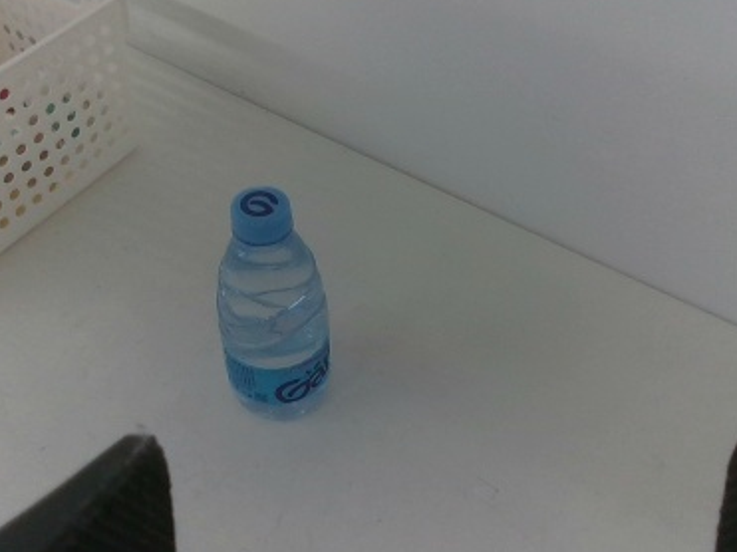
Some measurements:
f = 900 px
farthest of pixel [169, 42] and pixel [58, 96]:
pixel [169, 42]
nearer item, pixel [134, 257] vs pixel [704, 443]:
pixel [704, 443]
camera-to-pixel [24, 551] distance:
3.4 inches
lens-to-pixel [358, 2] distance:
25.6 inches
